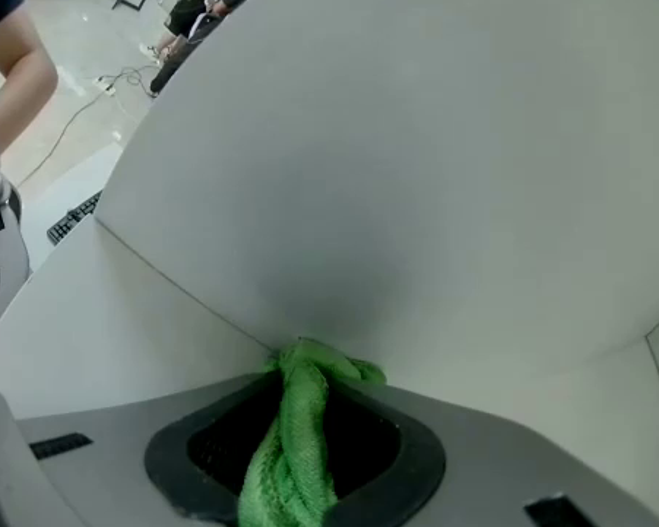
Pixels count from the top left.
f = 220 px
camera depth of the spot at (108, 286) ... 2 in.
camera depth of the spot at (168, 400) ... 2 in.
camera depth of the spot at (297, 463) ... 3 in.
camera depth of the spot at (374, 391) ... 3 in.
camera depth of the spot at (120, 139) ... 49 in.
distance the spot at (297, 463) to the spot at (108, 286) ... 4 in.
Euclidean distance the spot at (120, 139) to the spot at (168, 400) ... 92 in.
